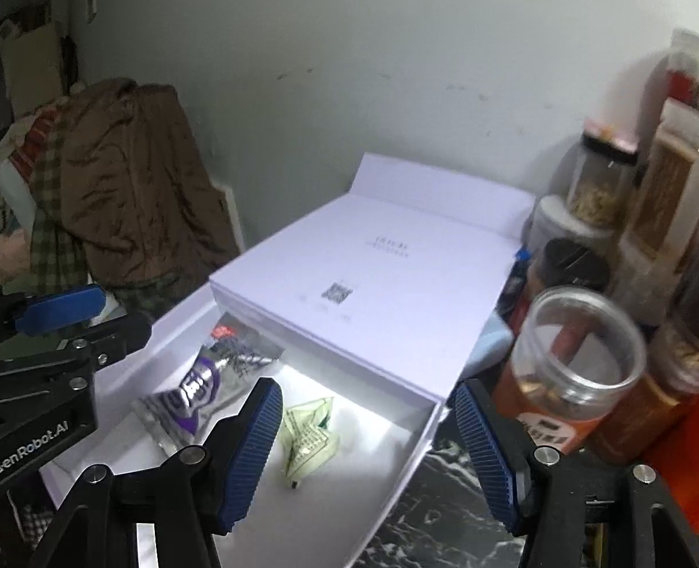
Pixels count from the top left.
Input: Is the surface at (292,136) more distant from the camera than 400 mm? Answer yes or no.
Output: Yes
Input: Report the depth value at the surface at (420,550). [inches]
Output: 7.0 in
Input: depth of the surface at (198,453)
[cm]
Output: 7.5 cm
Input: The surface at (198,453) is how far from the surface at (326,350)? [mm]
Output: 170 mm
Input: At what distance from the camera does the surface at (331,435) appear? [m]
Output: 0.228 m
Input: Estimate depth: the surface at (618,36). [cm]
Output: 19.1 cm
